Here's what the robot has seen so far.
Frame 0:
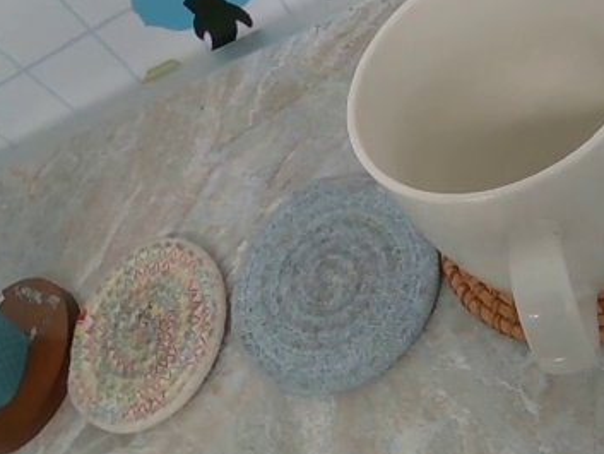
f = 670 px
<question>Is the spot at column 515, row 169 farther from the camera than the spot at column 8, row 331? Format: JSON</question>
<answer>{"result": false}</answer>
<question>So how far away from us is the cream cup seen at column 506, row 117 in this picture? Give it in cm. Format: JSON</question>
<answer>{"result_cm": 24}</answer>
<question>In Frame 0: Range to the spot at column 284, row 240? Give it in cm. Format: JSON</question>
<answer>{"result_cm": 33}</answer>
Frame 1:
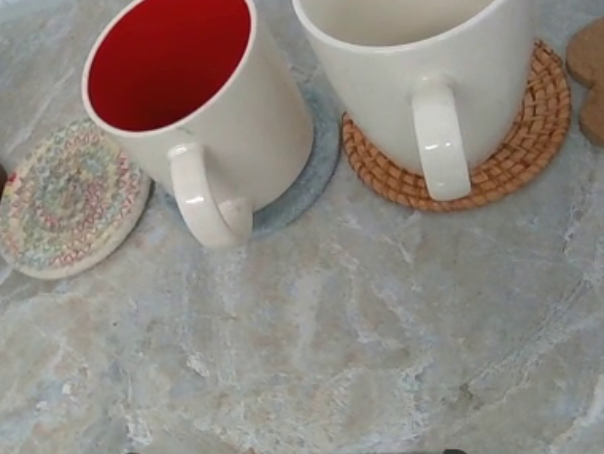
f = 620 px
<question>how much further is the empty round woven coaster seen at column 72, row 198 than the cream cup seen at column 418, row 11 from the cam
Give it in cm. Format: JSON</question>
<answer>{"result_cm": 9}</answer>
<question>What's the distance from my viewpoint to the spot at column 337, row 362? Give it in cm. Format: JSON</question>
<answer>{"result_cm": 27}</answer>
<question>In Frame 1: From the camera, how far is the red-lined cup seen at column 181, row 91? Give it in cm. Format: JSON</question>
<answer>{"result_cm": 32}</answer>
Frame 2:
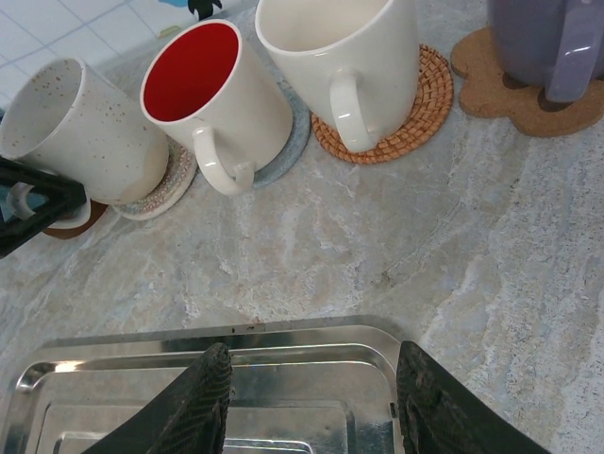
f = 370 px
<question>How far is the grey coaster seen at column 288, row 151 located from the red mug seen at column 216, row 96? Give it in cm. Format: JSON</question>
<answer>{"result_cm": 8}</answer>
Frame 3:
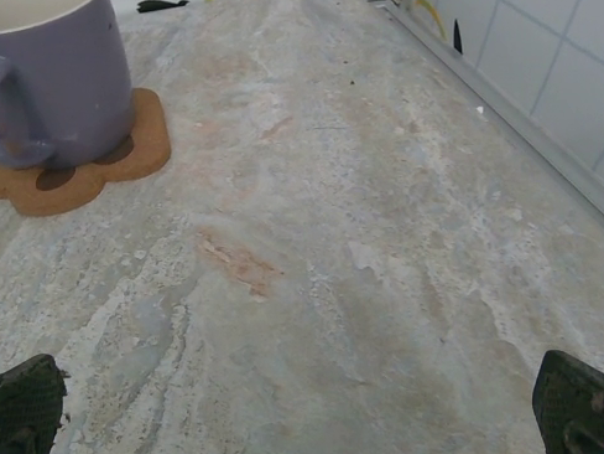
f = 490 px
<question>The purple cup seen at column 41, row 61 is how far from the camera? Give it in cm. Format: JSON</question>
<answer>{"result_cm": 22}</answer>
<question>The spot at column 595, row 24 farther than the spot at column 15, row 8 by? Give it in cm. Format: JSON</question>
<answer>{"result_cm": 5}</answer>
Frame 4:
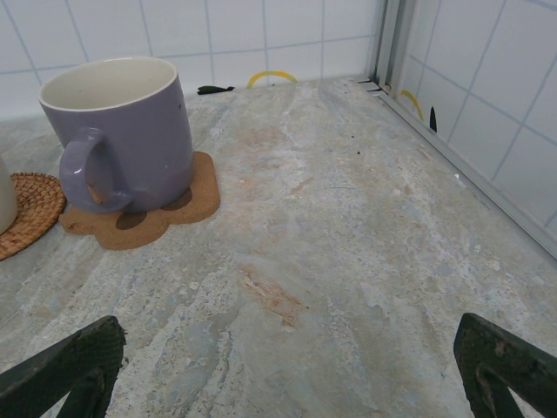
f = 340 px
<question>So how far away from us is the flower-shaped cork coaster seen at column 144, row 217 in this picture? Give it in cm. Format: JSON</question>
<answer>{"result_cm": 25}</answer>
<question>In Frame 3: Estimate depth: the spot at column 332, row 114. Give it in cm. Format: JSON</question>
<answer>{"result_cm": 32}</answer>
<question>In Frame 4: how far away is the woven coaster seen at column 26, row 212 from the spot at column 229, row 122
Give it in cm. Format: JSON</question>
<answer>{"result_cm": 20}</answer>
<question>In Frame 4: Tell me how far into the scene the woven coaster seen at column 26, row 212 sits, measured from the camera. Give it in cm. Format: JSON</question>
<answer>{"result_cm": 26}</answer>
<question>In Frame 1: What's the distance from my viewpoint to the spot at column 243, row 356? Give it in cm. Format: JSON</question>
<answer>{"result_cm": 29}</answer>
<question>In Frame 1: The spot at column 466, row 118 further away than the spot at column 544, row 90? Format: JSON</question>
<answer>{"result": false}</answer>
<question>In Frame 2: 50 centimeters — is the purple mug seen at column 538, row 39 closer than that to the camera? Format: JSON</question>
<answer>{"result": true}</answer>
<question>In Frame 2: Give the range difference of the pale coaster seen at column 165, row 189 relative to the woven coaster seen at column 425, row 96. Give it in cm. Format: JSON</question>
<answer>{"result_cm": 7}</answer>
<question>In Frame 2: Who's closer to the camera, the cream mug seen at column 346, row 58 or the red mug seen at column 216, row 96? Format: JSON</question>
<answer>{"result": "cream mug"}</answer>
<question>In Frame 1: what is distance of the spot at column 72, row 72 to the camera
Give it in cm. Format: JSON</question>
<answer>{"result_cm": 42}</answer>
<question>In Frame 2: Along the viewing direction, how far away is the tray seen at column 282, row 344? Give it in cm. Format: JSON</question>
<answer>{"result_cm": 23}</answer>
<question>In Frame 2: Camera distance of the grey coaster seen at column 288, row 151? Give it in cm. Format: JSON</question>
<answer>{"result_cm": 29}</answer>
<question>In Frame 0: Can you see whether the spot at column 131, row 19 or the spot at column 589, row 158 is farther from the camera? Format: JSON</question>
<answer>{"result": "spot at column 131, row 19"}</answer>
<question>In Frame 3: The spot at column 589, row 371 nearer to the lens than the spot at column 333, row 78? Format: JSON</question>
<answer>{"result": true}</answer>
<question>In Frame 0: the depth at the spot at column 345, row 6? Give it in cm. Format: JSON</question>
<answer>{"result_cm": 43}</answer>
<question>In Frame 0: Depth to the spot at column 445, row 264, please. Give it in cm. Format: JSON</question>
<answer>{"result_cm": 28}</answer>
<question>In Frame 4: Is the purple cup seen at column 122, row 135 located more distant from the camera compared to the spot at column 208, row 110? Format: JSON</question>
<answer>{"result": false}</answer>
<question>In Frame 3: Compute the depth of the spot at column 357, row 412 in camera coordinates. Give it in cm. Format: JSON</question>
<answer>{"result_cm": 19}</answer>
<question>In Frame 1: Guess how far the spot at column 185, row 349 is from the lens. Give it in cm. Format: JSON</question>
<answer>{"result_cm": 30}</answer>
